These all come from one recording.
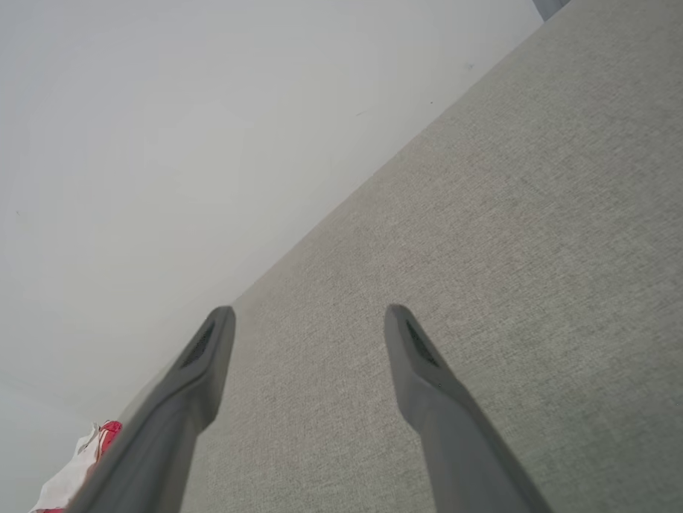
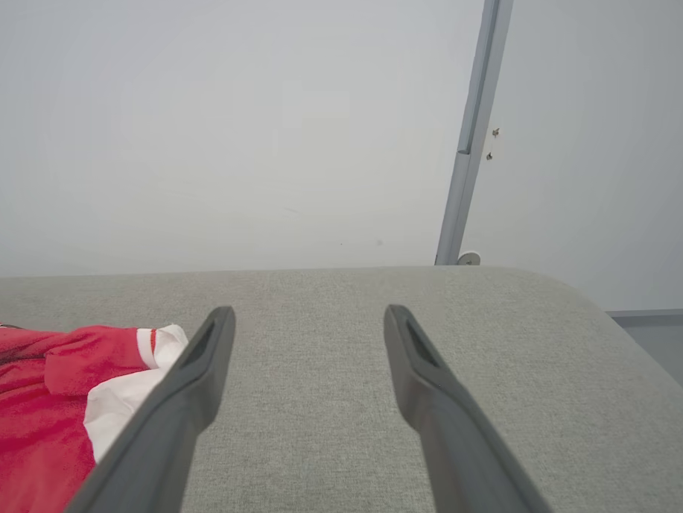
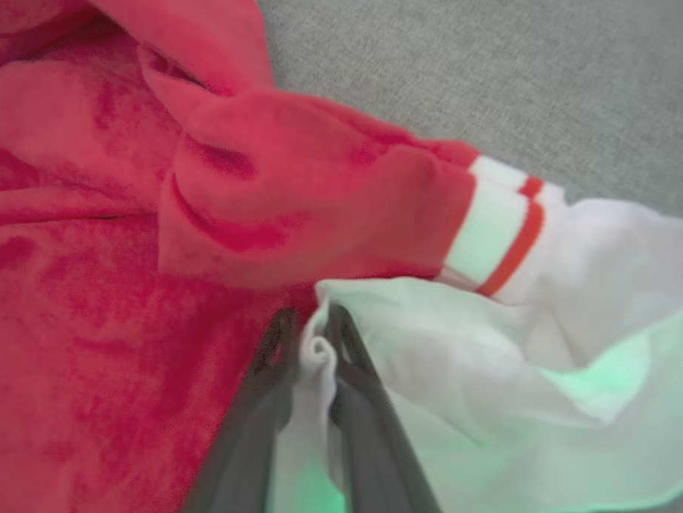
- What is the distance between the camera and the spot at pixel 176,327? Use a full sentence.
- The z-distance from the camera to the spot at pixel 176,327 is 98 millimetres.
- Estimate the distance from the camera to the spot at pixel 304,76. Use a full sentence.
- The distance between the camera and the spot at pixel 304,76 comes out to 131 millimetres.
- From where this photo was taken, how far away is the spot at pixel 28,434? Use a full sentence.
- The camera is separated from the spot at pixel 28,434 by 92 millimetres.
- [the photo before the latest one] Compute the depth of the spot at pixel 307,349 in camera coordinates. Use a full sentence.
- The distance between the camera and the spot at pixel 307,349 comes out to 339 millimetres.
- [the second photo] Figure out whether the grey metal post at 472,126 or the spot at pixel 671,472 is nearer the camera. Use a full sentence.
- In the depth comparison of the spot at pixel 671,472 and the grey metal post at 472,126, the closer one is the spot at pixel 671,472.
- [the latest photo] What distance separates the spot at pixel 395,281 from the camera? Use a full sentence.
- The spot at pixel 395,281 lies at roughly 97 millimetres from the camera.
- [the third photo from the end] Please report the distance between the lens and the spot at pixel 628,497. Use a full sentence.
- Measured from the camera, the spot at pixel 628,497 is 134 millimetres away.
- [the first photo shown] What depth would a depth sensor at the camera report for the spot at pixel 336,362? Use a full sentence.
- The distance from the camera to the spot at pixel 336,362 is 265 millimetres.
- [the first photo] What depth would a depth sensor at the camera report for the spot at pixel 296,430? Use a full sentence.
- In camera coordinates, the spot at pixel 296,430 has a depth of 256 millimetres.
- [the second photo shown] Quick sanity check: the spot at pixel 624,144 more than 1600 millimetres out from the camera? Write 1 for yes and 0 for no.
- 0
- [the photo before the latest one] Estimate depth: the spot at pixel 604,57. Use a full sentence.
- The z-distance from the camera to the spot at pixel 604,57 is 626 millimetres.
